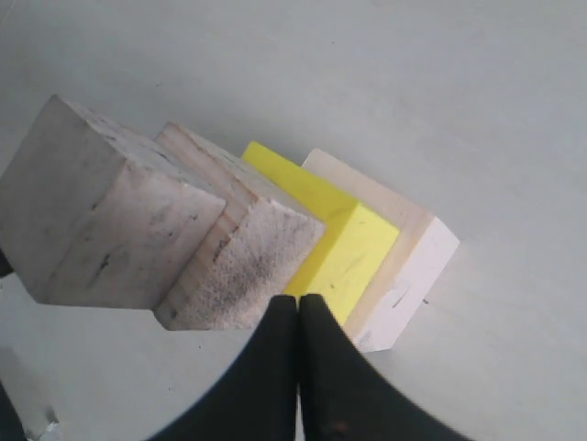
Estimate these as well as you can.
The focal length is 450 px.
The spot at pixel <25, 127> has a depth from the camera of 54.6cm.
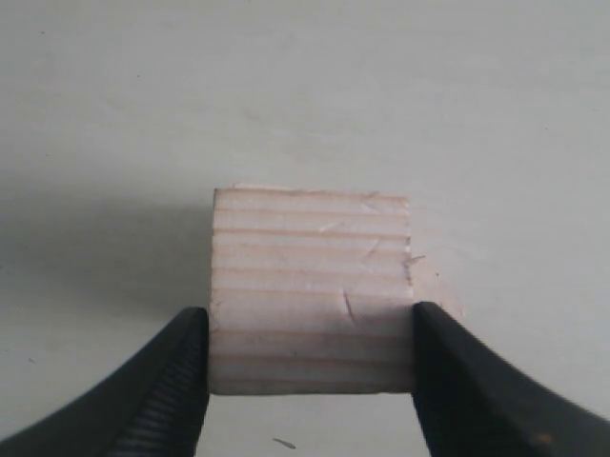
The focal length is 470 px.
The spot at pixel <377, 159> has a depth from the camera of 31.8cm.
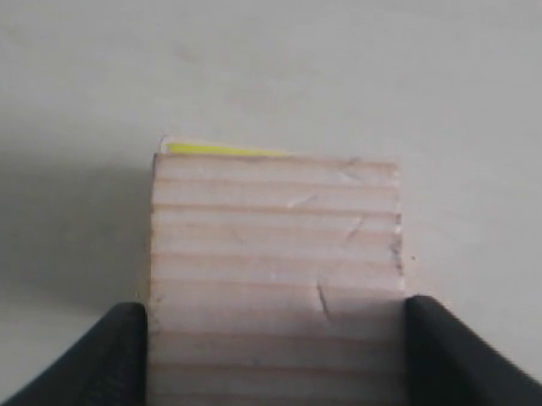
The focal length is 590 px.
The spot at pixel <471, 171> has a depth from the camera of 31.8cm.
